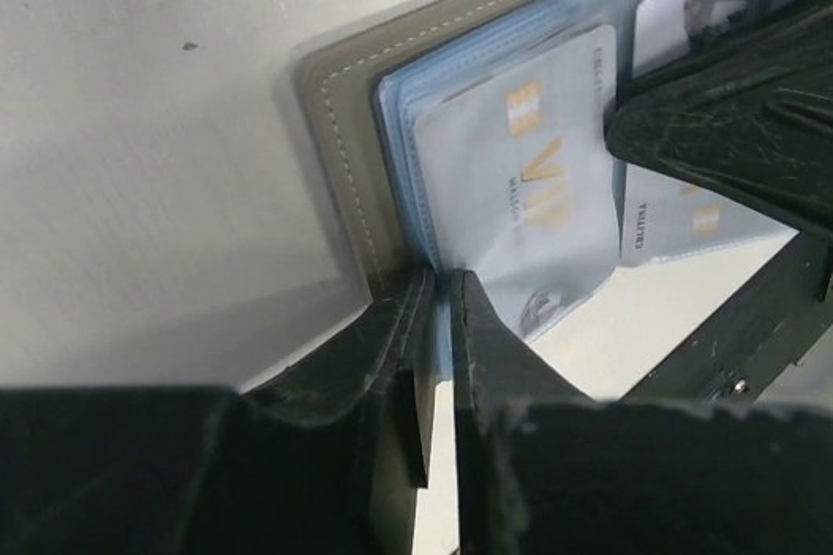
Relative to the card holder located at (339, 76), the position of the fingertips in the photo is lower.
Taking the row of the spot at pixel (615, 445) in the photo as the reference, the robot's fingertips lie above it.
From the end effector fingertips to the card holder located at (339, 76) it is 2 inches.
